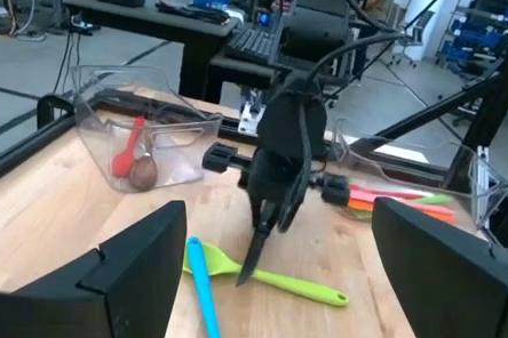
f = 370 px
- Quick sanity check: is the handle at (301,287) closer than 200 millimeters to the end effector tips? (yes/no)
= no
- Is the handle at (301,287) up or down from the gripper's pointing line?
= down
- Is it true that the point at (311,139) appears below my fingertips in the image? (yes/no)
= no
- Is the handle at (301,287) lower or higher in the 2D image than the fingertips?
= lower
